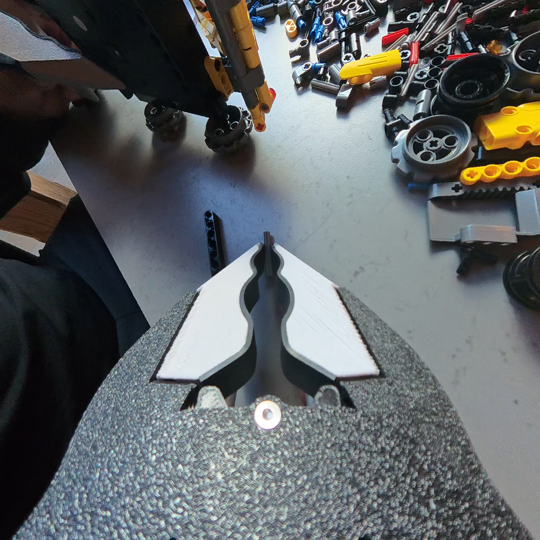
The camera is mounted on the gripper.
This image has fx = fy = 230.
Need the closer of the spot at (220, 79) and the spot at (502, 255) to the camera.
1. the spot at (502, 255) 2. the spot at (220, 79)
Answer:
1
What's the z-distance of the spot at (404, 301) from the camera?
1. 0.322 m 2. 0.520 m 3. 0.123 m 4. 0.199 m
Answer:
3
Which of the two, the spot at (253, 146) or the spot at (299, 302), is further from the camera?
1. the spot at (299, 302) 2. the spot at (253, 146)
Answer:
2
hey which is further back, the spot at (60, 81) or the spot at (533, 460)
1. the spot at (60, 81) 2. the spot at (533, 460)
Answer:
1
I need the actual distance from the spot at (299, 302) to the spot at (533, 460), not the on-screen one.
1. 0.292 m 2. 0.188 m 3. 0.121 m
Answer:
3
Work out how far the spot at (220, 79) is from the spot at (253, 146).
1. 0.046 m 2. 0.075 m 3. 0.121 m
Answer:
1
